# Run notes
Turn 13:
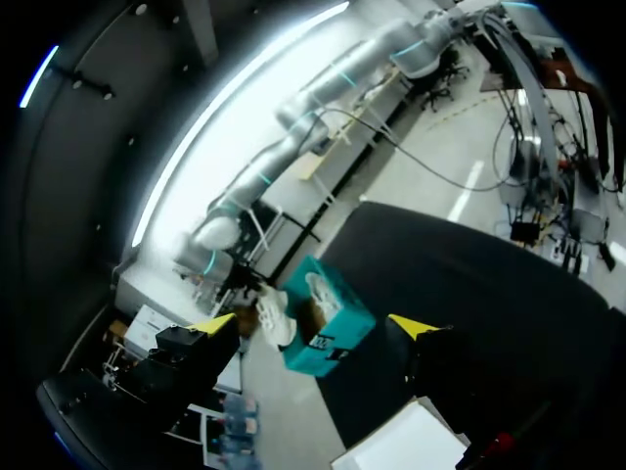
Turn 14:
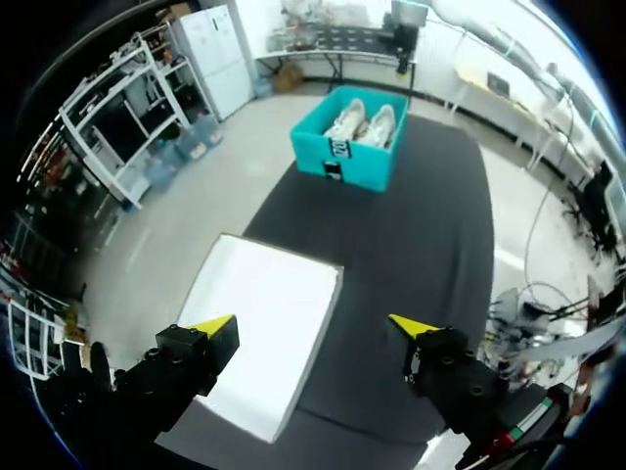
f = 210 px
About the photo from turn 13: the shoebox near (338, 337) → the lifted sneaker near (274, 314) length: 0.2 m
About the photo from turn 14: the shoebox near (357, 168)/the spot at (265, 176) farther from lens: the spot at (265, 176)
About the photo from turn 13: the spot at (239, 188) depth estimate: 0.6 m
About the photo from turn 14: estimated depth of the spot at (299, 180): 0.6 m
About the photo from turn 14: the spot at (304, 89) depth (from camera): 2.7 m
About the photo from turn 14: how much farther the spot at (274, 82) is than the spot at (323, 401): 2.2 m
